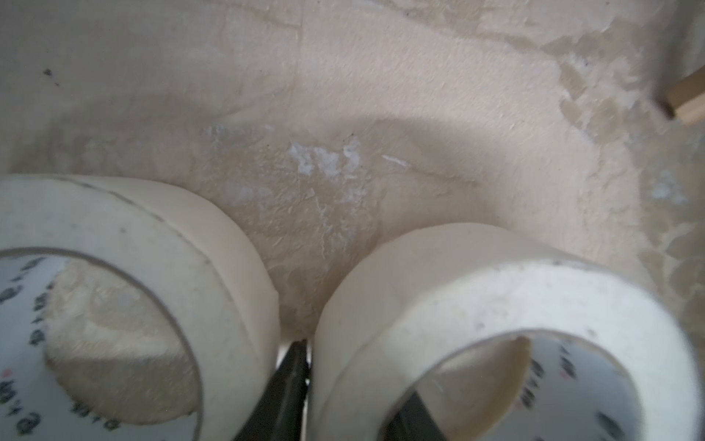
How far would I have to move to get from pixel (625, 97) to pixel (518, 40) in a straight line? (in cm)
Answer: 5.7 centimeters.
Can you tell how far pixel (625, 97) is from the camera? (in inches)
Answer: 4.4 inches.
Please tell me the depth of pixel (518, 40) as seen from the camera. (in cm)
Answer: 10.6 centimeters.
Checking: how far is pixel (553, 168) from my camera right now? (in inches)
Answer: 4.4 inches.
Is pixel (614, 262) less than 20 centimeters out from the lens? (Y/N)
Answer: Y.
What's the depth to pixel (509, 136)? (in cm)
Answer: 10.9 centimeters.
